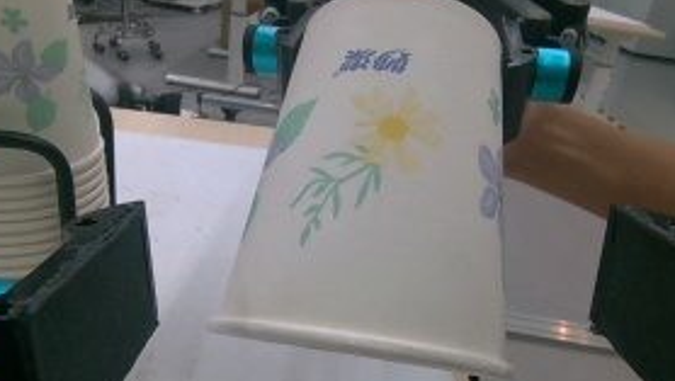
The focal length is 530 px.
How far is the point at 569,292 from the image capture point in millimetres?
1553

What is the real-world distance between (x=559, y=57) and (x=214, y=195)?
1.140ft

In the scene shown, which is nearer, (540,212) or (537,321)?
(537,321)

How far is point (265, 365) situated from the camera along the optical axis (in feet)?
0.928

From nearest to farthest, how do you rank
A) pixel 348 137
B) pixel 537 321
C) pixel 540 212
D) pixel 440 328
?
pixel 440 328 < pixel 348 137 < pixel 537 321 < pixel 540 212

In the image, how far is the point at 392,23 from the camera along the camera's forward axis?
134 millimetres

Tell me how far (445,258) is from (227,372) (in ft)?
0.674

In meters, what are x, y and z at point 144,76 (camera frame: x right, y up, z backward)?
(-1.052, 0.619, -2.887)

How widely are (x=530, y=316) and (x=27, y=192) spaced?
4.634ft

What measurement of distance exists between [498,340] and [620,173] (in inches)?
10.75

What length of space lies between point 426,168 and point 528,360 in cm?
131.8

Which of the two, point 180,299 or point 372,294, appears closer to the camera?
point 372,294

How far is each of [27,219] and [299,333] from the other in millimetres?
164

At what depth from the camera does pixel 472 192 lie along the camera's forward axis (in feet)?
0.378

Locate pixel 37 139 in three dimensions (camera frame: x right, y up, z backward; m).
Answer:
(-0.111, 0.019, -0.193)

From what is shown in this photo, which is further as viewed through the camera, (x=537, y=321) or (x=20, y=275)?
(x=537, y=321)

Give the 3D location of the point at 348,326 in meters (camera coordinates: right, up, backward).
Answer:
(0.002, -0.025, -0.095)

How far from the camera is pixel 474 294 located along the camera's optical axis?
10.3 centimetres

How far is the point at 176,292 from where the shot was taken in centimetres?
32.7

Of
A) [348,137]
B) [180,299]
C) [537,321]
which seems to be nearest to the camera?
[348,137]

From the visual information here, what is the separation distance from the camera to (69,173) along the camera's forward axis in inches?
8.00

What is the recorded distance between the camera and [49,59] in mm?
199

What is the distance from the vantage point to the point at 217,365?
0.278 metres
